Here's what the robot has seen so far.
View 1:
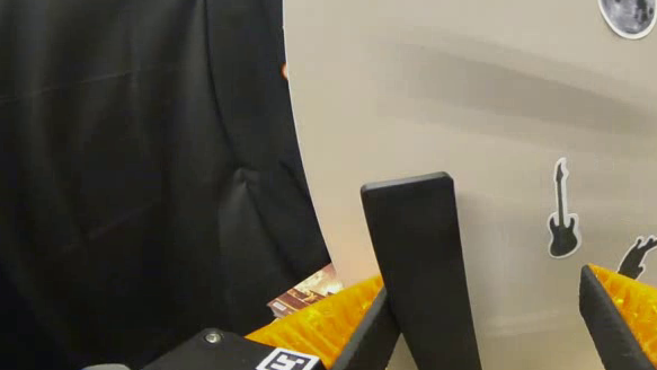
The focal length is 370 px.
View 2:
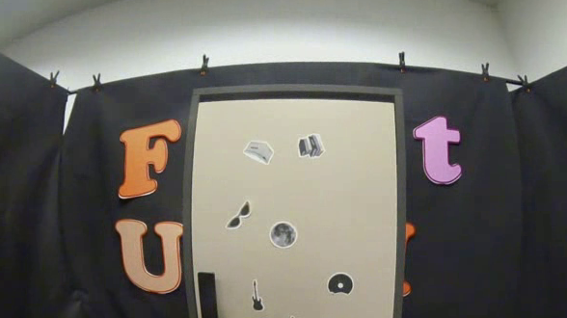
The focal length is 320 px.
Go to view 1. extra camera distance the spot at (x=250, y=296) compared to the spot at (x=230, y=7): 14 centimeters
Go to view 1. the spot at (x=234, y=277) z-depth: 100 centimeters
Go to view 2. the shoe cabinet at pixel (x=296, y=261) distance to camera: 41 centimeters
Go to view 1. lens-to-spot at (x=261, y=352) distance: 10 centimeters
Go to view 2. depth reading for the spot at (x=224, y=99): 49 centimeters
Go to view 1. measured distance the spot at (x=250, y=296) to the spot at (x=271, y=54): 73 centimeters
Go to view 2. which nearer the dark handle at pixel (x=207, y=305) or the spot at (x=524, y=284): the dark handle at pixel (x=207, y=305)
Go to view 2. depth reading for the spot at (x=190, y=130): 48 centimeters
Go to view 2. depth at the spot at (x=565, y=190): 78 centimeters
